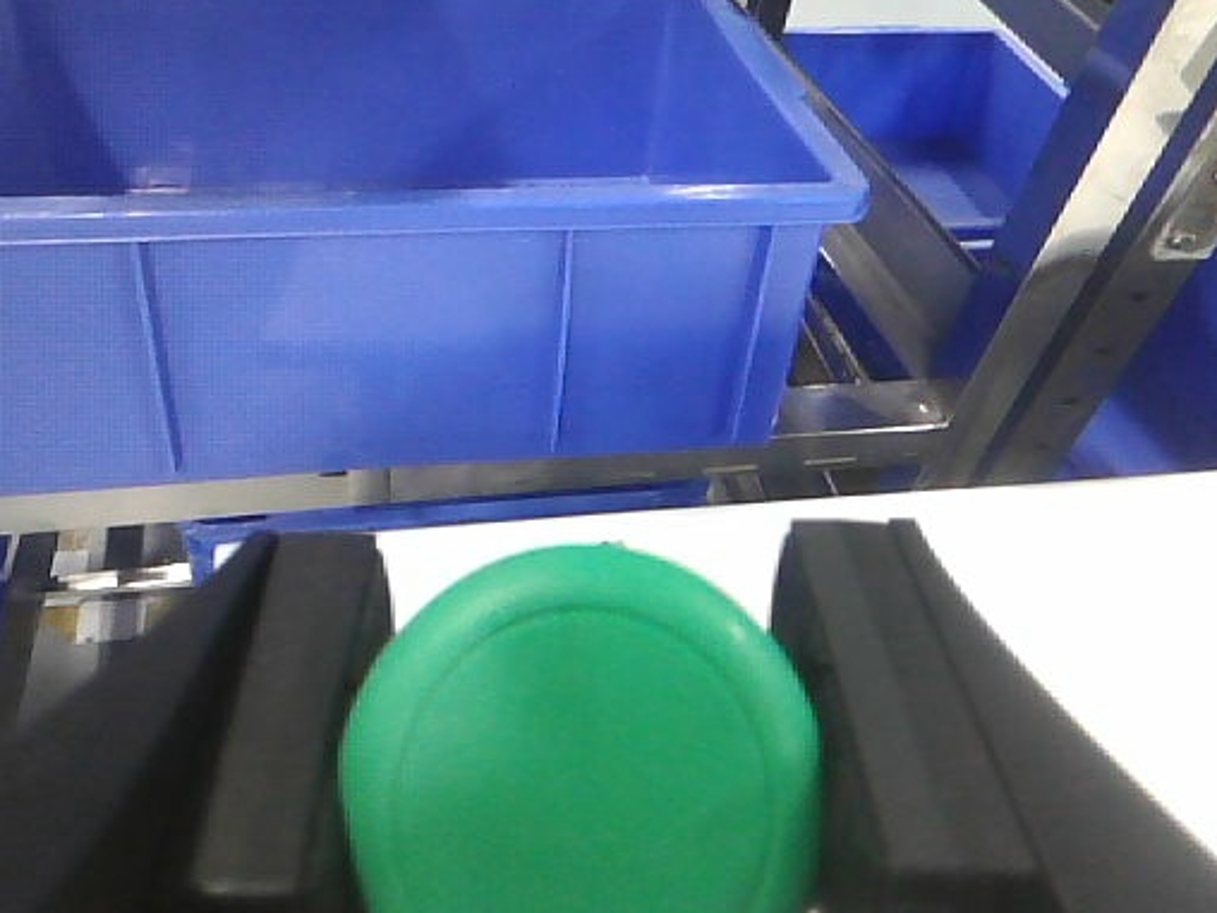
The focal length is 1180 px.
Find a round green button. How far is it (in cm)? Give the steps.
Position in the image: (580, 753)
Edges: (346, 738), (818, 738)
Apparent size = 818 - 346 = 472 px
True size ≈ 3.6 cm
Distance from the camera = focal length × true size / apparent size = 1180 × 3.6 / 472 = 9.0 cm
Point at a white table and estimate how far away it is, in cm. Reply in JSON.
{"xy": [1187, 573], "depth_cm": 58.5}
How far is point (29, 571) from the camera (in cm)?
104.0
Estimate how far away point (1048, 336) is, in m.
0.68
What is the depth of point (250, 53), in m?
0.81
